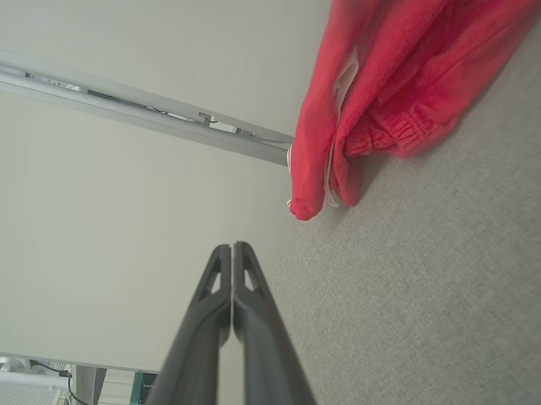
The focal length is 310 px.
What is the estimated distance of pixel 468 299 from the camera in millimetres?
160

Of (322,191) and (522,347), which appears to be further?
(322,191)

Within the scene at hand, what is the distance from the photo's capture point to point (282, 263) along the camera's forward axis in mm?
375

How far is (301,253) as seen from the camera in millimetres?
338

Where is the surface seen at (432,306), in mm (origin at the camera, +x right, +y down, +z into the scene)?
(87, 56, 177)

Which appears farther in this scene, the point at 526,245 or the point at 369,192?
the point at 369,192

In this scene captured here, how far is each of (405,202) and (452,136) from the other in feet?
0.155

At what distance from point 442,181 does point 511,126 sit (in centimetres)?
4.2

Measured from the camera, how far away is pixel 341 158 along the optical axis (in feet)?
0.744

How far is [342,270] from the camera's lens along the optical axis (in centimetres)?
26.0

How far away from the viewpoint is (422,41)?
17.7 cm

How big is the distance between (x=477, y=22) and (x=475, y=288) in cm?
13.2

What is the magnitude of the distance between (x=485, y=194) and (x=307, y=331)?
192mm

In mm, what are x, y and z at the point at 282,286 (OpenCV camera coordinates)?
(13, 98, 363)

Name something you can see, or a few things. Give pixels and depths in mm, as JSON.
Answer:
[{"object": "garment", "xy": [392, 89], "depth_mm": 192}]

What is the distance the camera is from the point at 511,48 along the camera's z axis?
0.165 metres

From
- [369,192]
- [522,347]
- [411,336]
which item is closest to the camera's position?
[522,347]

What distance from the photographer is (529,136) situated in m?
0.150
